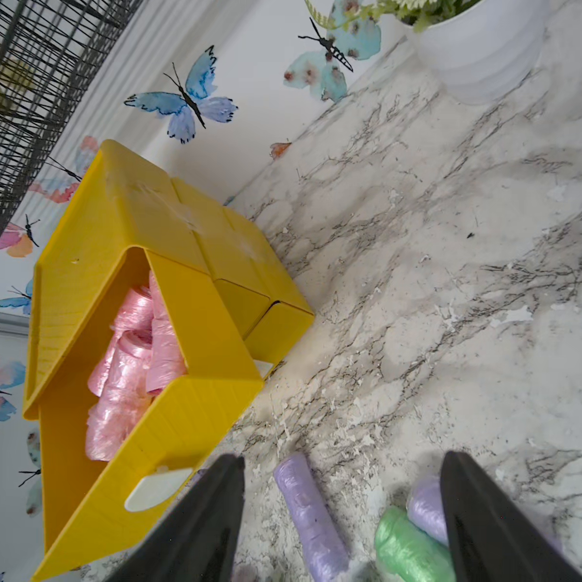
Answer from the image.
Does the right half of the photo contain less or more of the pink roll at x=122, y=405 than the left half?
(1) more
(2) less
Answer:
(2)
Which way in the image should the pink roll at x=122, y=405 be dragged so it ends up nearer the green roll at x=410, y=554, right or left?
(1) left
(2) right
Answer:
(2)
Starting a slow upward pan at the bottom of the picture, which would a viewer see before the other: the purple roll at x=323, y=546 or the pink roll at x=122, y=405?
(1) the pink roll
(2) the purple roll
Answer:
(2)
